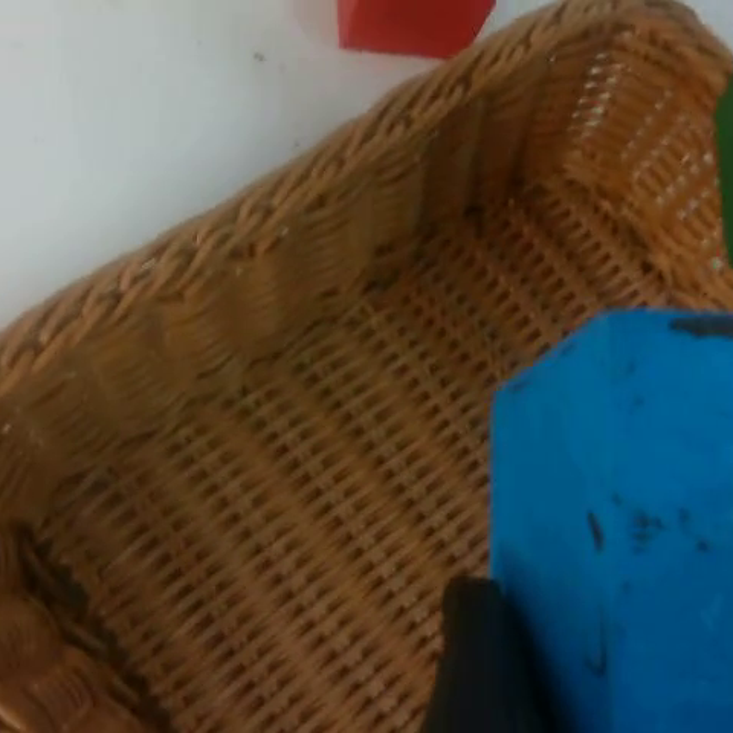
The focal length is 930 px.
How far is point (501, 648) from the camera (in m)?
0.102
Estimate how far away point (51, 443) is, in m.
0.254
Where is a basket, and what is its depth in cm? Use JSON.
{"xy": [187, 503], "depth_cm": 27.8}
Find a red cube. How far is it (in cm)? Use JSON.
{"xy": [437, 29], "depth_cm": 33.6}
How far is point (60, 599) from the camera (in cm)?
26.2
